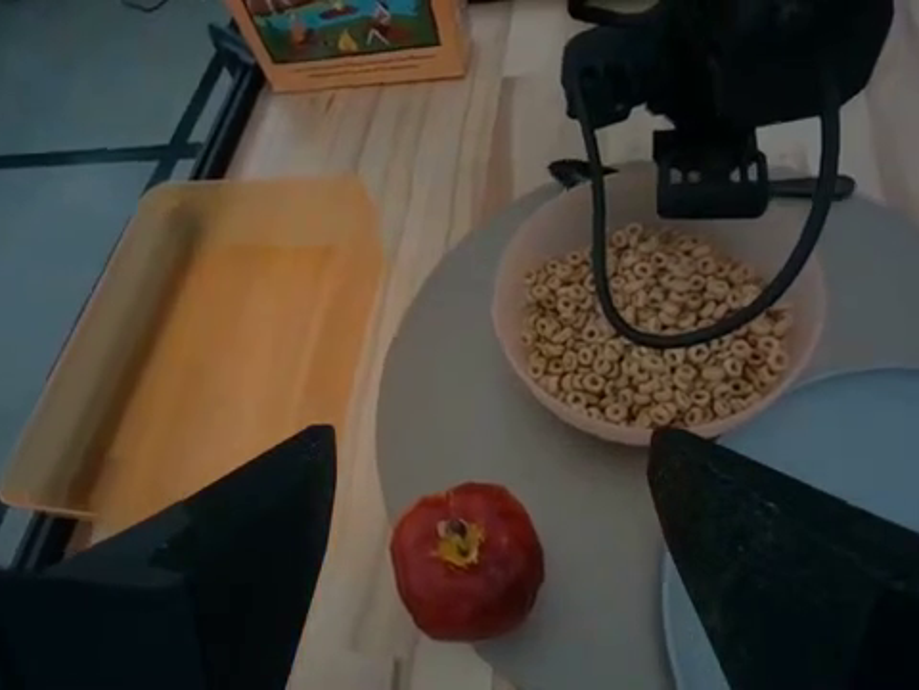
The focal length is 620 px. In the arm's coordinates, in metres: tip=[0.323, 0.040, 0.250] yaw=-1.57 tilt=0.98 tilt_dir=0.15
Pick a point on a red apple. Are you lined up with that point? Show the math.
Red apple: at (466, 562)
Going straight down, the gripper lands at: (581, 669)
Offset right in the picture: about -0.041 m
Offset up in the picture: about 0.032 m
Picture right, in the arm's axes = (cos(yaw), sin(yaw)) = (cos(-1.57), sin(-1.57)) = (0.001, -1.000)
Picture up, in the arm's axes = (-sin(yaw), cos(yaw)) = (1.000, 0.001)
Move = offset right * picture right + offset up * picture up = -0.041 * (0.001, -1.000) + 0.032 * (1.000, 0.001) = (0.032, 0.041) m
Target = tip + move = (0.323, 0.040) + (0.032, 0.041) = (0.355, 0.081) m
Length of the move = sqrt(0.032^2 + 0.041^2) = 0.052 m
Lined up (within 0.02 m)? 0.052 >= 0.02, so no
